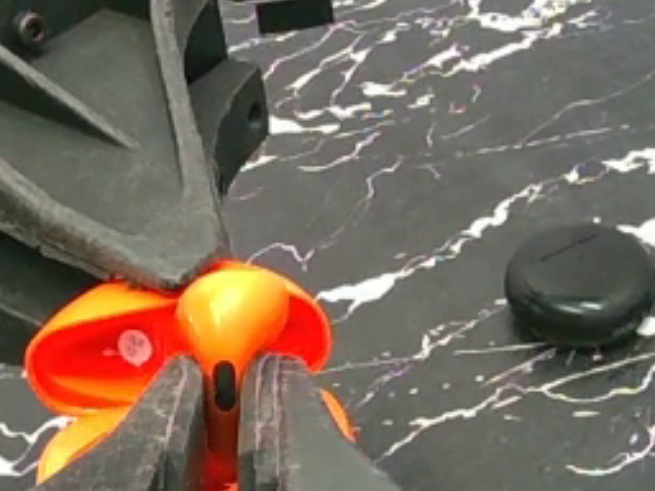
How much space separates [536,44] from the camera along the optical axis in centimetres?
48.2

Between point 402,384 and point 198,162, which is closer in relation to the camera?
point 198,162

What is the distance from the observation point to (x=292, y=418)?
0.362 feet

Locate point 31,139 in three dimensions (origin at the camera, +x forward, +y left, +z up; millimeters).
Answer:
(182, 54, 19)

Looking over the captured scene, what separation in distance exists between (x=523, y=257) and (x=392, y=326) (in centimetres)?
5.1

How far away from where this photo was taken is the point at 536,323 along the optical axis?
0.33 meters

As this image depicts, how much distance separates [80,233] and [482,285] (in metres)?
0.22

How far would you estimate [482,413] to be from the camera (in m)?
0.32

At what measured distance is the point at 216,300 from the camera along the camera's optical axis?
5.71 inches

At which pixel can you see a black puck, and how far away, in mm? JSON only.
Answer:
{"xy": [582, 282], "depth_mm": 327}

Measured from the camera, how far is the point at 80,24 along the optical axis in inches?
8.31

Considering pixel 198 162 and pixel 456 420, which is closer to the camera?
pixel 198 162

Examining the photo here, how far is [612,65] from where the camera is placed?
1.501 feet

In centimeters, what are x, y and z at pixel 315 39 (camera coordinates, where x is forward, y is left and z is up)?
(52.2, 0.6, 10.6)

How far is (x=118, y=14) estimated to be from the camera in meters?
0.21

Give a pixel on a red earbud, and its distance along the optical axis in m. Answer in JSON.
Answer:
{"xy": [246, 310], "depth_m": 0.145}

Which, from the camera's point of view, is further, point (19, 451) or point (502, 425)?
point (19, 451)

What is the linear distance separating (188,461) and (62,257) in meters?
0.07

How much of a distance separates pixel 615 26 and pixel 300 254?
0.662ft
